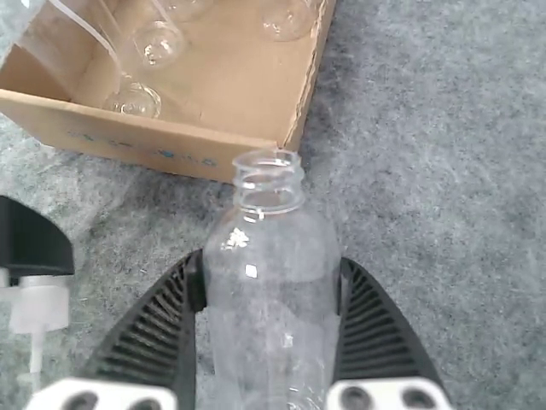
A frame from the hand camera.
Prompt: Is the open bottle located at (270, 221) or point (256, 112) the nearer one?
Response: The open bottle located at (270, 221).

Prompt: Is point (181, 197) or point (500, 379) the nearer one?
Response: Point (500, 379).

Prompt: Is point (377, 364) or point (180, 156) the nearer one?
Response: Point (377, 364).

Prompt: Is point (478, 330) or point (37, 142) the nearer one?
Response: Point (478, 330).

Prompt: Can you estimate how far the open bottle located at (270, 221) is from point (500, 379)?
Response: About 14.4 cm.

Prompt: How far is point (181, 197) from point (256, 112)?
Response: About 7.2 cm.

